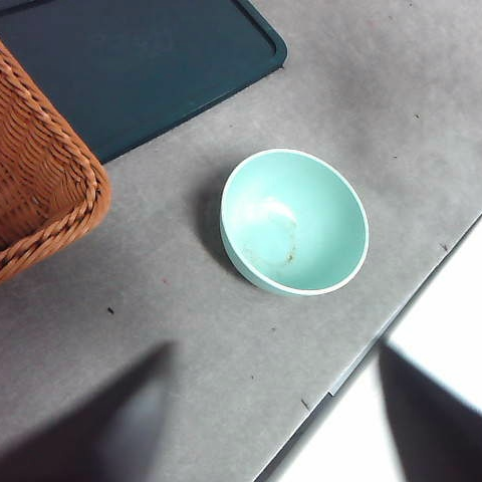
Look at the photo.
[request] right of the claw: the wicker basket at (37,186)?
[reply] Nope
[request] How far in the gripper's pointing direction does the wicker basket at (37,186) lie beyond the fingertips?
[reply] Roughly 205 mm
